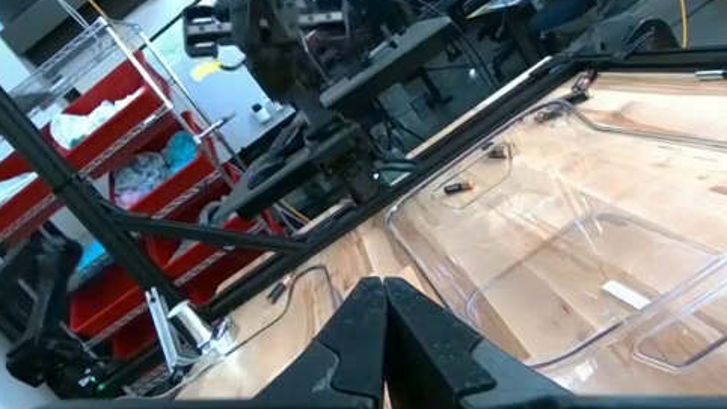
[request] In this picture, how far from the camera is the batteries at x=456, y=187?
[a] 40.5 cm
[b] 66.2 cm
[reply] [b]
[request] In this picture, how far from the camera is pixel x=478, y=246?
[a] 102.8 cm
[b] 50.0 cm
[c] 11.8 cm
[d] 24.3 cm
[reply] [b]
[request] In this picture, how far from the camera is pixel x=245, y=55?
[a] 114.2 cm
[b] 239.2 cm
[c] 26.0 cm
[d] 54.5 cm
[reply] [d]
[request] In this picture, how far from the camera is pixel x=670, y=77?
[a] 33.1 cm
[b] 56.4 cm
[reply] [b]
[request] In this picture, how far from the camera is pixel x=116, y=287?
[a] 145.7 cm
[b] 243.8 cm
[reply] [b]
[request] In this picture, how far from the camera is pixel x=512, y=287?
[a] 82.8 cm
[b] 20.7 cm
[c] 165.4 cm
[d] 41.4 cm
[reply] [d]
